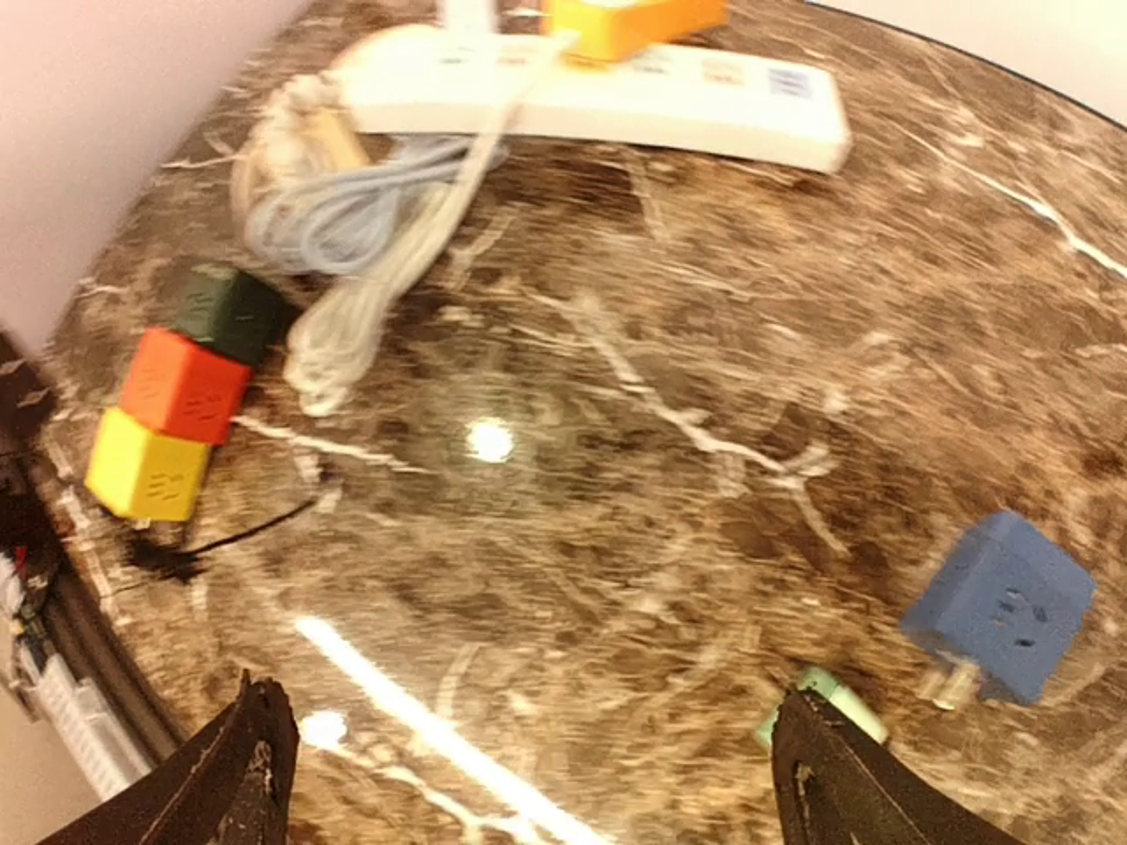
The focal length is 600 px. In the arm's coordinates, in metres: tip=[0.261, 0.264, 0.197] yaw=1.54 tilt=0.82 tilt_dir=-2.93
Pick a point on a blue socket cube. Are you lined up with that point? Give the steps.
Blue socket cube: at (1008, 602)
Spot straight below the gripper: (651, 667)
Error right in the image ≈ 0.149 m
Error up in the image ≈ 0.014 m
Image right, in the arm's axes = (cos(yaw), sin(yaw)) = (cos(1.54), sin(1.54)) = (0.031, 1.000)
Image up, in the arm's axes = (-sin(yaw), cos(yaw)) = (-1.000, 0.031)
Move = error right · image right + error up · image up = 0.149 · (0.031, 1.000) + 0.014 · (-1.000, 0.031) = (-0.009, 0.149) m
Goal = tip + move = (0.261, 0.264) + (-0.009, 0.149) = (0.252, 0.413) m
Length of the move = √((-0.009)² + 0.149²) = 0.149 m
Lined up (within 0.02 m)? 0.149 ≥ 0.02, so no
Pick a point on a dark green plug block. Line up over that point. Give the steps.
Dark green plug block: at (233, 312)
Spot straight below the gripper: (651, 667)
Error right in the image ≈ -0.250 m
Error up in the image ≈ 0.206 m
Image right, in the arm's axes = (cos(yaw), sin(yaw)) = (cos(1.54), sin(1.54)) = (0.031, 1.000)
Image up, in the arm's axes = (-sin(yaw), cos(yaw)) = (-1.000, 0.031)
Move = error right · image right + error up · image up = -0.250 · (0.031, 1.000) + 0.206 · (-1.000, 0.031) = (-0.214, -0.244) m
Goal = tip + move = (0.261, 0.264) + (-0.214, -0.244) = (0.047, 0.020) m
Length of the move = √((-0.214)² + (-0.244)²) = 0.325 m
Lined up to begin with (within 0.02 m)? 0.325 ≥ 0.02, so no
